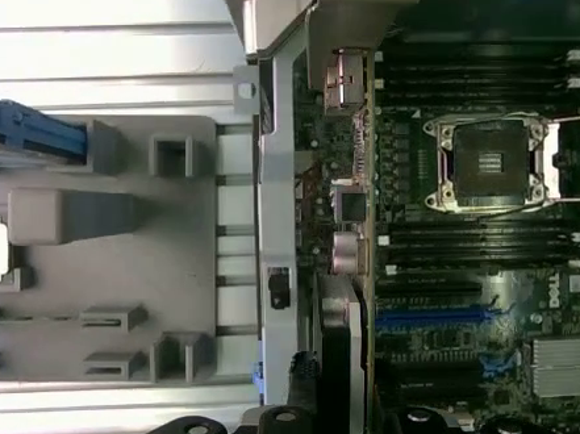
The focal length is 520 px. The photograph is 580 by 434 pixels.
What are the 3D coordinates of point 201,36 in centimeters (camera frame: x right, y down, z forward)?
(-6.8, -14.1, 40.7)

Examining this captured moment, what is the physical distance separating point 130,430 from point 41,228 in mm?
219

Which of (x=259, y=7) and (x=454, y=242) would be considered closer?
(x=259, y=7)

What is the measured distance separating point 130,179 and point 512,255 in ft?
0.978

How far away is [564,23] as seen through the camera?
13.58 inches

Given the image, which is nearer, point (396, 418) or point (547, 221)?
point (396, 418)

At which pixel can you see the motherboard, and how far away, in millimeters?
(518, 241), 385 millimeters

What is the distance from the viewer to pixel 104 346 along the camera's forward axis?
15.99 inches

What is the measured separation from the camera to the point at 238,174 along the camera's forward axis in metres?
0.409

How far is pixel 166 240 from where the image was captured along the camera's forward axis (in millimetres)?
406

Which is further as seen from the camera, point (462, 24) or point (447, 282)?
point (447, 282)

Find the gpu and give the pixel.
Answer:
[345,216]

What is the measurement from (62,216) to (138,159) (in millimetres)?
144

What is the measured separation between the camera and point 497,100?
15.10 inches

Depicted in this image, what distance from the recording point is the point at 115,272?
0.408 m

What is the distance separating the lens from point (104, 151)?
1.265 ft

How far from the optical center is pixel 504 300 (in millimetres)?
388

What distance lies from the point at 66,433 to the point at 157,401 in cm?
7.6

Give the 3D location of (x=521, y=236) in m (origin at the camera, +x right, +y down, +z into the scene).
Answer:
(0.177, 0.015, 0.385)
